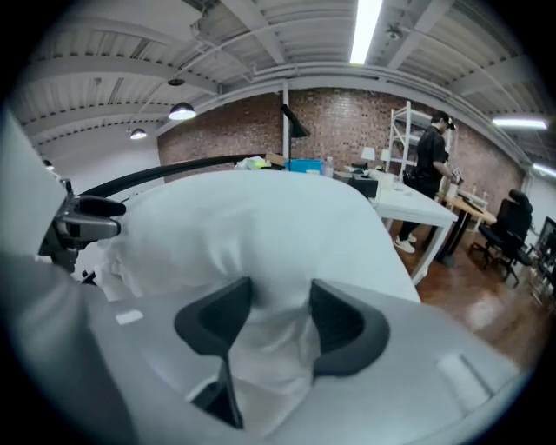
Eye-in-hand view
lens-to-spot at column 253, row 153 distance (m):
3.0
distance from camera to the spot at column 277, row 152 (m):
2.8
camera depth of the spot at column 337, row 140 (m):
2.3
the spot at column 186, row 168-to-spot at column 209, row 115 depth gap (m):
2.0
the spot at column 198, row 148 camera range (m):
3.5
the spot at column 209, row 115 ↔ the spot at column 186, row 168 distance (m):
3.4
